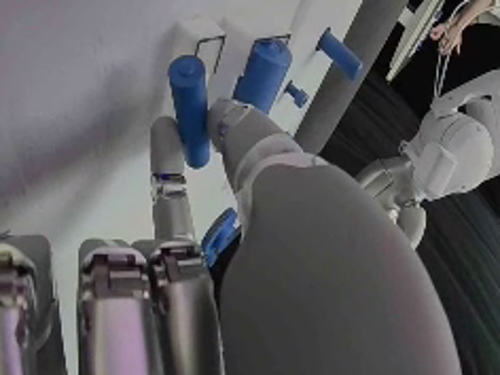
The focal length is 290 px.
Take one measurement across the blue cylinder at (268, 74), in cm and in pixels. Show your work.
Physical span ~ 2.1 cm
Opposite edges: (247, 65), (282, 80)
Apparent span = sqrt((282 - 247)**2 + (80 - 65)**2) = 38 px
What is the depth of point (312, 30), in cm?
21.8
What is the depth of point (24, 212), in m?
0.110
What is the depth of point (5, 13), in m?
0.061
